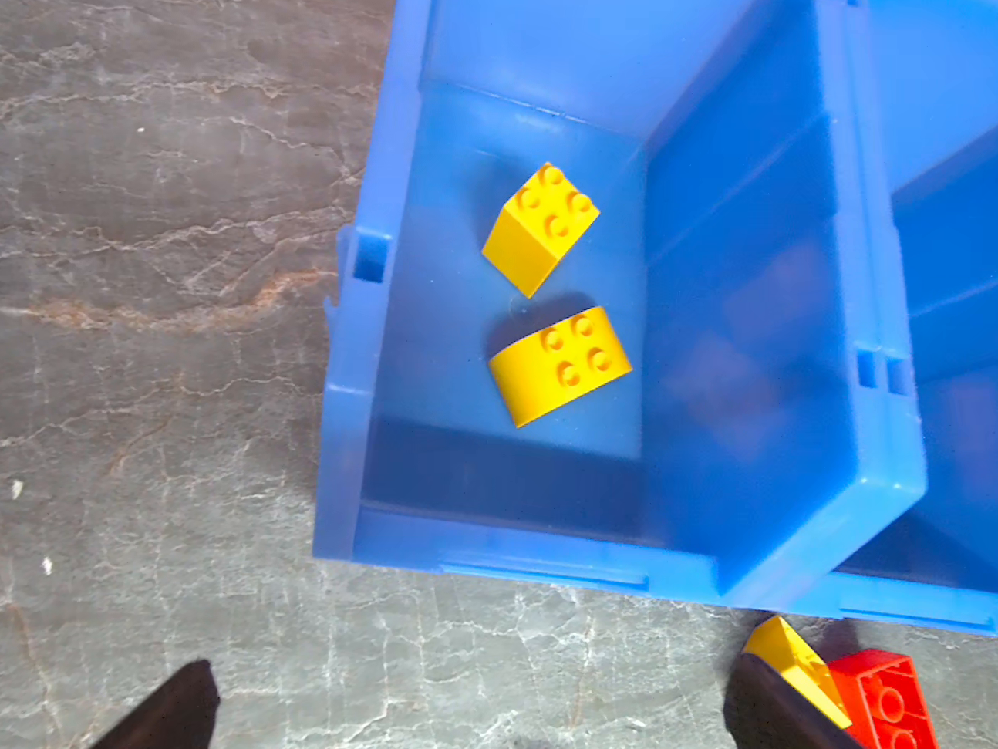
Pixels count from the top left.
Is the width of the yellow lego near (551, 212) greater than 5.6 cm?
No
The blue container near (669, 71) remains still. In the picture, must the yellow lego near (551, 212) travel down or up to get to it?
Up
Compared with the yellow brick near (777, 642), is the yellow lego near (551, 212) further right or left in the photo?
Left
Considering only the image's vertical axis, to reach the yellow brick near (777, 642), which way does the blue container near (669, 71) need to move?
Down
